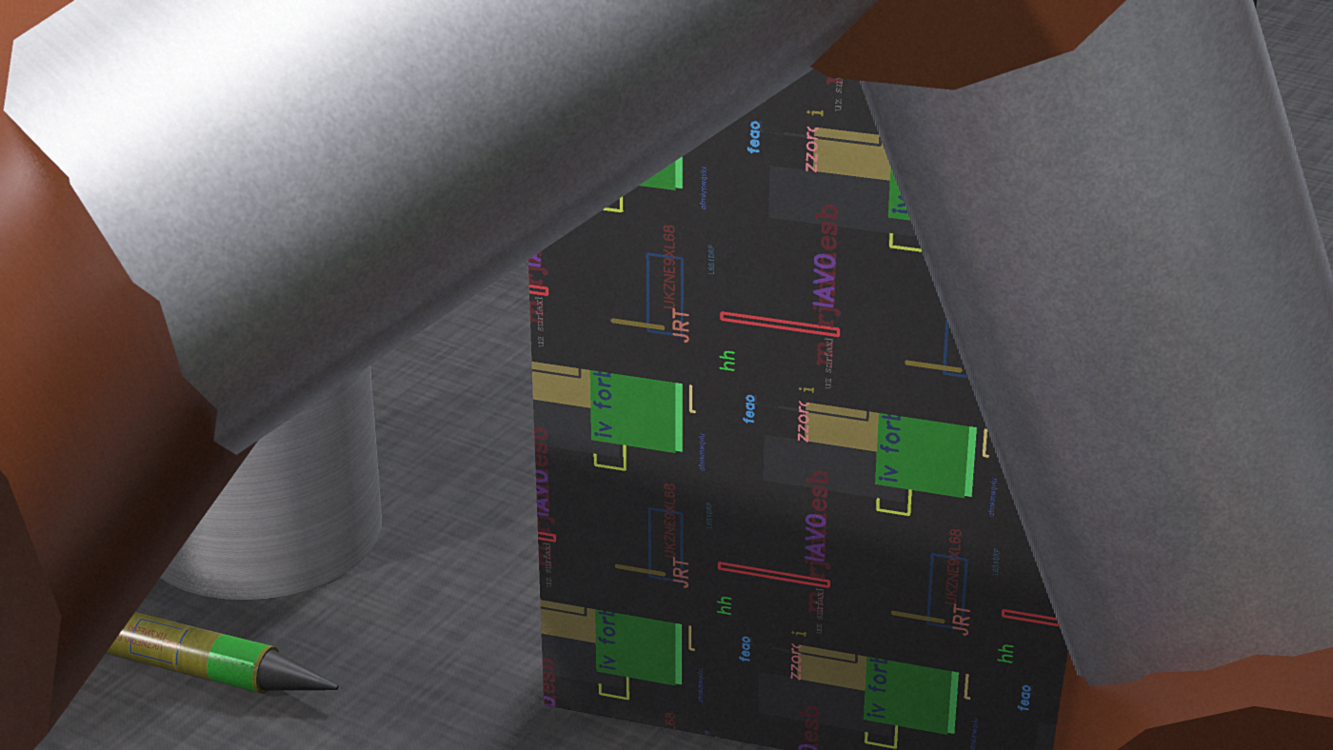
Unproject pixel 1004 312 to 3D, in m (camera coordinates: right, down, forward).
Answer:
(0.072, -0.013, 0.514)

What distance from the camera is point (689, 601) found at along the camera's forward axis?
0.732 metres

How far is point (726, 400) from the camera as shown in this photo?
693mm

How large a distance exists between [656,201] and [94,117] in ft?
0.930

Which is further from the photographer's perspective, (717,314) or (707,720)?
(707,720)

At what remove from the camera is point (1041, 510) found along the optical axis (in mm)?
547

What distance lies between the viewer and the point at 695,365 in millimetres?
690

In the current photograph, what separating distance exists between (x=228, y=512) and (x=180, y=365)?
408 mm

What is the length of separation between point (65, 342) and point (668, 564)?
14.58 inches

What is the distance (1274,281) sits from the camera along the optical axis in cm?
51.0

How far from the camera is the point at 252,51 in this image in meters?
0.405

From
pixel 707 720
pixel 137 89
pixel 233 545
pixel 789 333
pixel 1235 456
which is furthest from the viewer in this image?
pixel 233 545

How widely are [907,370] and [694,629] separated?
11.8 centimetres

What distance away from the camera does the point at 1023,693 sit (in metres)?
0.714

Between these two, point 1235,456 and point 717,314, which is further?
point 717,314

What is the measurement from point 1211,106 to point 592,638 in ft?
1.053

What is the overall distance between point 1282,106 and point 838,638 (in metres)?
0.256

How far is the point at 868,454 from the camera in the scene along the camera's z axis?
688 mm

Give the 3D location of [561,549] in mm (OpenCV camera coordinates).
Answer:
(-32, 53, 737)

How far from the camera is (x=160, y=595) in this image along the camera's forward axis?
2.698ft

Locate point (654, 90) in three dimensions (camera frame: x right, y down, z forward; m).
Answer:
(-0.002, -0.051, 0.436)

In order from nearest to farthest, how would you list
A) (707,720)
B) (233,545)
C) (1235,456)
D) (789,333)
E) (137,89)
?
(137,89), (1235,456), (789,333), (707,720), (233,545)
